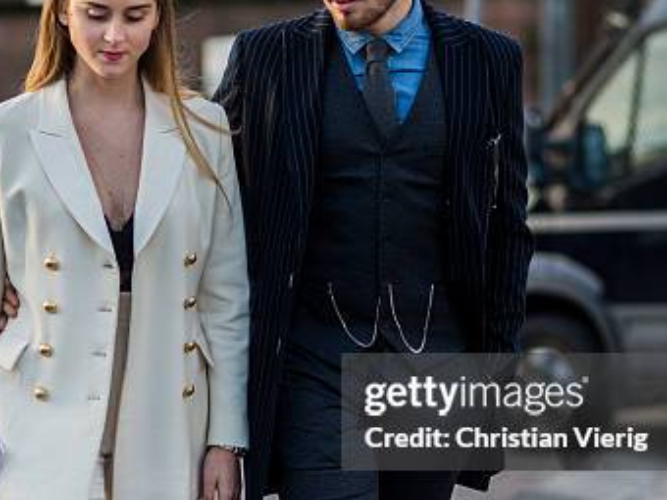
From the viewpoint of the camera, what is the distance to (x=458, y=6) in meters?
33.9

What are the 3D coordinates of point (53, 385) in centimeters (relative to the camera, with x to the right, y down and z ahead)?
(-48, 23, 454)

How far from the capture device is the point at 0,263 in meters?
4.59

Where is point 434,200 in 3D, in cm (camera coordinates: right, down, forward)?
(18, -9, 467)

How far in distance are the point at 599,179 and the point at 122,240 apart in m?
9.21

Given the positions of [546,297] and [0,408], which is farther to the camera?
[546,297]

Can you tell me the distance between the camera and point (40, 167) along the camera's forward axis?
179 inches

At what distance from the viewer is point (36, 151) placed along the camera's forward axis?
4559 mm

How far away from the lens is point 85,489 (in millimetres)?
4496

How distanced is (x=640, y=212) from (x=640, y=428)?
1.10 m

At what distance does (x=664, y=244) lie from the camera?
1343 centimetres

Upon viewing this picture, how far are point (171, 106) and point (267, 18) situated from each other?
3102cm

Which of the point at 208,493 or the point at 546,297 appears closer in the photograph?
the point at 208,493

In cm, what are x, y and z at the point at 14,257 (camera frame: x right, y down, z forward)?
(-56, 1, 458)

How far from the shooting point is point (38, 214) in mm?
4535

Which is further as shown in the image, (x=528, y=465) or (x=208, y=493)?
(x=528, y=465)

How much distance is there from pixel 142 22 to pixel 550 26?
1935 centimetres

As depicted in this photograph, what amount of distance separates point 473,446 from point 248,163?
688 mm

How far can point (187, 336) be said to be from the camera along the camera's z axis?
4.59m

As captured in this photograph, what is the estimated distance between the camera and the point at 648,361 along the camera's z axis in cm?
1349

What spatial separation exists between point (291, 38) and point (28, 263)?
2.05ft
